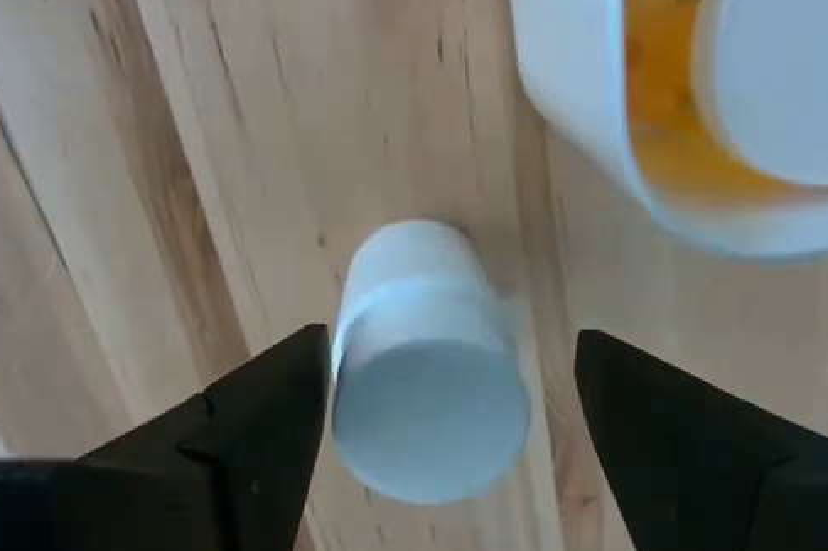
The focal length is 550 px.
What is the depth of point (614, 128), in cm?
7.2
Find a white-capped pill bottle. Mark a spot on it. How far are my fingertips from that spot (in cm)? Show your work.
Where the fingertips would meet: at (462, 358), depth: about 11.0 cm
White-capped pill bottle: at (425, 368), depth: about 9.3 cm
Ahead = object depth - fingertip depth = 9.3 - 11.0 = -1.7 cm
Right of the fingertips: about -0.8 cm
Down from the fingertips: about -0.1 cm
Straight-line distance = sqrt(ahead^2 + right^2 + down^2) = sqrt((-1.7)^2 + (-0.8)^2 + (-0.1)^2) = 1.9 cm
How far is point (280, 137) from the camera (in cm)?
14.9
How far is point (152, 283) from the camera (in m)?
0.16
